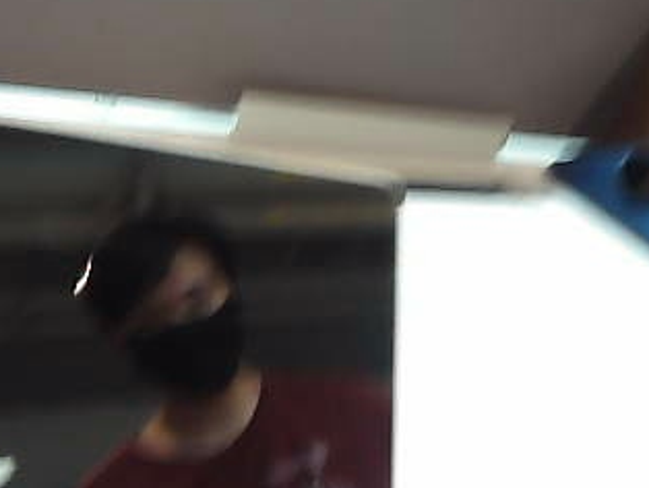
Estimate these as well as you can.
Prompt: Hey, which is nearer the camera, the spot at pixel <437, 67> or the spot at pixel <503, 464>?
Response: The spot at pixel <503, 464>.

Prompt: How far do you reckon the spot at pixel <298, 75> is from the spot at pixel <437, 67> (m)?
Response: Approximately 0.174 m.

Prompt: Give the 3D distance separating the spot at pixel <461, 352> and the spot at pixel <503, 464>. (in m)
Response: Approximately 0.118 m.

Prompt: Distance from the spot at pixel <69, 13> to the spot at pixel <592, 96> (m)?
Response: Approximately 0.691 m.

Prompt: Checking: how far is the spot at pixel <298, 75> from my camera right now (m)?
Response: Approximately 0.914 m.

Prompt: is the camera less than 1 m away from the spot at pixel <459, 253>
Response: Yes.

